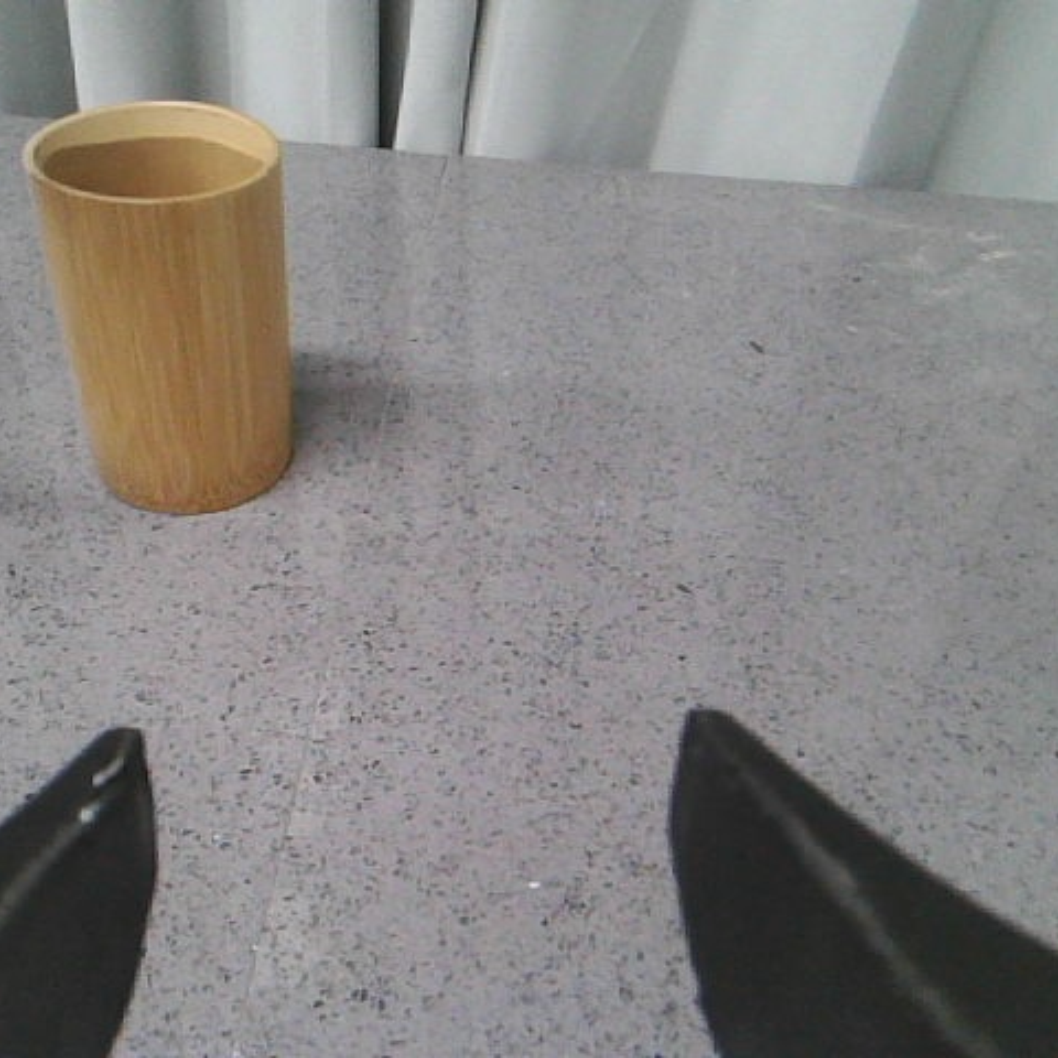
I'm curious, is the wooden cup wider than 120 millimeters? No.
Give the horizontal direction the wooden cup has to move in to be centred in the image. right
